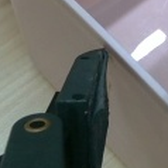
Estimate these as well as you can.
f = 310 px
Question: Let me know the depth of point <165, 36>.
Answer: 245 millimetres

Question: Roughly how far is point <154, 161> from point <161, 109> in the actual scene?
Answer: 63 millimetres

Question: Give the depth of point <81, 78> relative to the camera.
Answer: 83 millimetres

